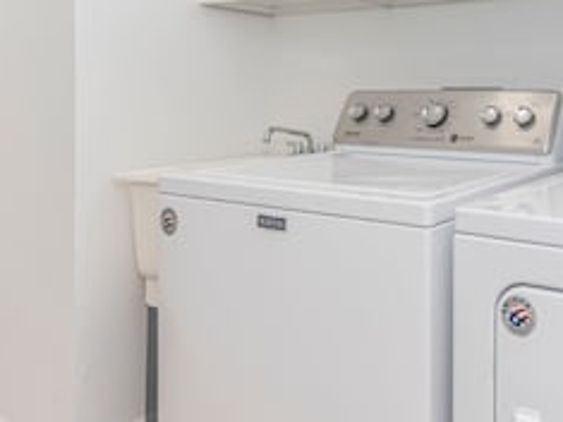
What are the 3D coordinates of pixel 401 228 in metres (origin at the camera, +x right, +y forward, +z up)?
(0.20, 1.14, -0.03)

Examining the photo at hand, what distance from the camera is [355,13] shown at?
7.42 feet

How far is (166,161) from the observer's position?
7.44ft

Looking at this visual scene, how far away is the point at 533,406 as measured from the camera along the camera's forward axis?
1030 millimetres

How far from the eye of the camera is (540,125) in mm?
1541

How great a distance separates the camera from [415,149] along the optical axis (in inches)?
70.1

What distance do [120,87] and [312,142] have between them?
24.4 inches

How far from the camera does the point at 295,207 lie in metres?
1.30

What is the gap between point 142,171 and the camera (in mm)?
2170

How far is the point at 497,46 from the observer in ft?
6.29

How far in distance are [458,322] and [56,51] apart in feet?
4.67

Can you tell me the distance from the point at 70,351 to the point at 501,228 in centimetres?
143

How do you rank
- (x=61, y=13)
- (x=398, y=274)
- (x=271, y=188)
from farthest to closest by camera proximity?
1. (x=61, y=13)
2. (x=271, y=188)
3. (x=398, y=274)

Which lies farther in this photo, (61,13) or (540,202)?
(61,13)

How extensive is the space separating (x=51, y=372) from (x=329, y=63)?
1.21 meters

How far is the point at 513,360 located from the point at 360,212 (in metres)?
0.35

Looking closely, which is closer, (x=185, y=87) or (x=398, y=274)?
(x=398, y=274)

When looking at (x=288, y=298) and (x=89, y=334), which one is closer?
(x=288, y=298)

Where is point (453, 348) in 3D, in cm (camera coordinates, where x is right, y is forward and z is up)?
(29, 114, -23)

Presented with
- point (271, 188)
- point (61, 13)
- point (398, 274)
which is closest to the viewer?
point (398, 274)

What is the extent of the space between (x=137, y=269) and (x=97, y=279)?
0.38 feet

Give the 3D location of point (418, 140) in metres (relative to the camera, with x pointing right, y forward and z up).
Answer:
(0.36, 1.78, 0.18)

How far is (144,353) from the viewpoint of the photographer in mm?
2273
